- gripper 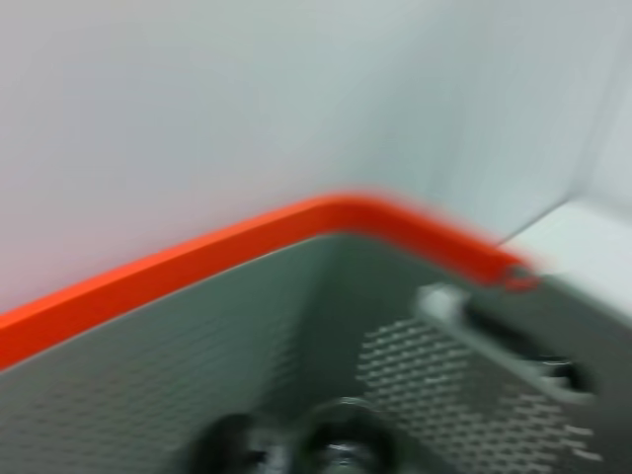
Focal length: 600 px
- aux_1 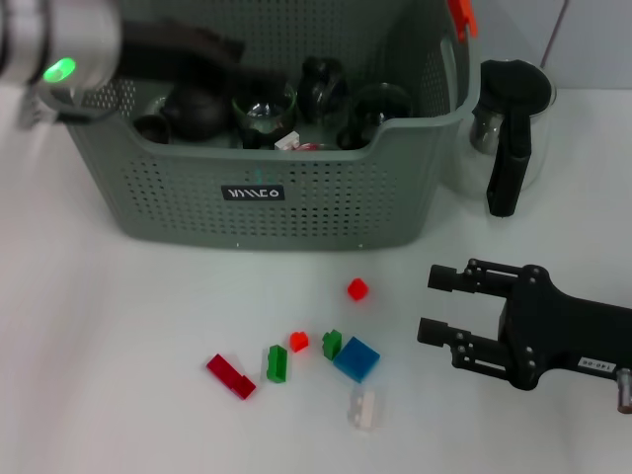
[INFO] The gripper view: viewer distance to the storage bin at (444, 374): 38.6cm
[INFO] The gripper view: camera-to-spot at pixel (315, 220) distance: 37.4cm
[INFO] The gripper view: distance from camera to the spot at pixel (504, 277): 33.5cm
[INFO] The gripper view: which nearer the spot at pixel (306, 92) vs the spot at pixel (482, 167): The spot at pixel (306, 92)
